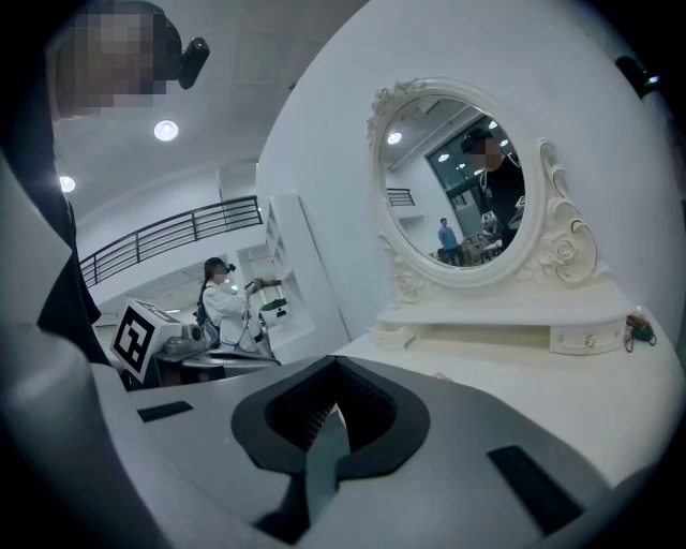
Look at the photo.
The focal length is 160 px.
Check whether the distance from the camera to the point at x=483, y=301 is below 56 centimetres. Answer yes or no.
yes
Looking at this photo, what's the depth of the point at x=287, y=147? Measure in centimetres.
130.7
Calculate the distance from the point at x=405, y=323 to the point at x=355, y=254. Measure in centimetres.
51.7
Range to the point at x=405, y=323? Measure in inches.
20.2
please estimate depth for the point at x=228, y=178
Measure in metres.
3.453
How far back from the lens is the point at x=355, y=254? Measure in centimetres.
92.6
